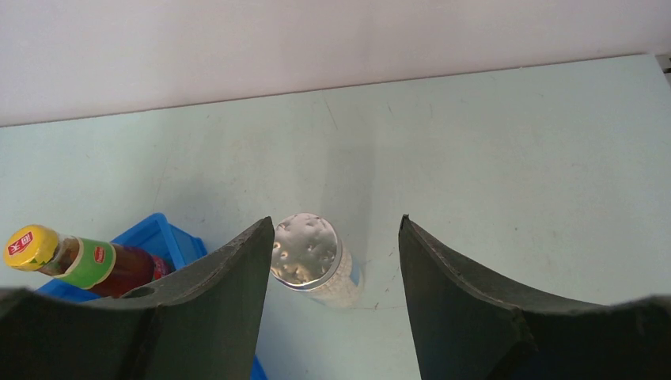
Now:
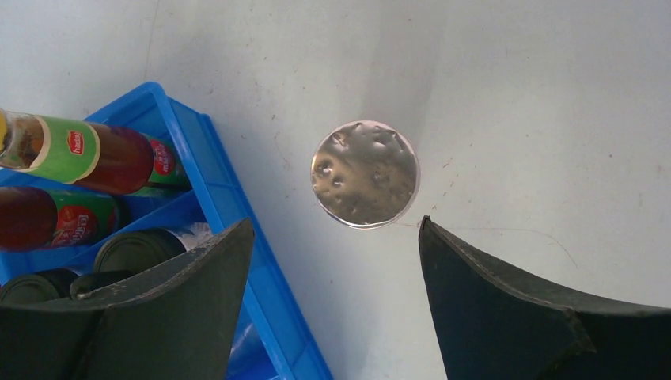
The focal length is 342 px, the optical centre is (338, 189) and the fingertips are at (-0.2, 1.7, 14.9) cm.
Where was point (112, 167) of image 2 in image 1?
[122, 276]
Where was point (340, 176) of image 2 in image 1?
[285, 251]
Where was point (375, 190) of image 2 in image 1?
[309, 258]
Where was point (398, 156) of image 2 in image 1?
[323, 233]
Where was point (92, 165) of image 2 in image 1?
[108, 271]
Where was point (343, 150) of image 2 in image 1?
[286, 233]
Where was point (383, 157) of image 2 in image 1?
[312, 235]
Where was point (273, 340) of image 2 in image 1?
out of view
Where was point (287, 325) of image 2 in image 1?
out of view
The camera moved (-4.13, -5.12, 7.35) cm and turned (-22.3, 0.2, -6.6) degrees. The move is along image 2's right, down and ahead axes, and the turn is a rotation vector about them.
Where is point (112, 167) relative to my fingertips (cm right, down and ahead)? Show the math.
In image 1: (122, 276)
Lens distortion: small
With the camera's turn undone = (122, 276) rotated by (22.3, -0.2, 6.6) degrees = (121, 116)
Disparity in y = 116 - 167 = -51 px
Pixels from centre = 116 - 189 = -73 px
Depth = (focal length · move down - pixels from centre · move ahead) / disparity = (342 · (-5.12) - (-73) · 7.35) / (-51) = (-1751.04 - (-536.55)) / (-51) = -1214.49 / (-51) = 23.8 cm
Right of the camera ≈ -15.9 cm
Down from the camera ≈ -1.6 cm
From the fingertips = (right, down, depth) - fingertips = (-15.9, -1.6, 23.8) - (-0.2, 1.7, 14.9) = (-15.7, -3.3, 8.9) cm
Between the fingers? no
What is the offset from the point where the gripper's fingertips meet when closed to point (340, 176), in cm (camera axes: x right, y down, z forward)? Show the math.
In image 1: (285, 251)
Lens distortion: small
With the camera's turn undone = (285, 251) rotated by (22.3, -0.2, 6.6) degrees = (284, 110)
Disparity in y = 110 - 176 = -66 px
Pixels from centre = 110 - 189 = -79 px
Depth = (focal length · move down - pixels from centre · move ahead) / disparity = (342 · (-5.12) - (-79) · 7.35) / (-66) = (-1751.04 - (-580.65)) / (-66) = -1170.39 / (-66) = 17.7 cm
Right of the camera = (x - centre x) · depth / focal length = (340 - 338) · 17.7 / 342 = 0.1 cm
Down from the camera = (y - centre y) · depth / focal length = (176 - 189) · 17.7 / 342 = -0.7 cm
From the fingertips = (right, down, depth) - fingertips = (0.1, -0.7, 17.7) - (-0.2, 1.7, 14.9) = (0.3, -2.4, 2.8) cm
Between the fingers? no
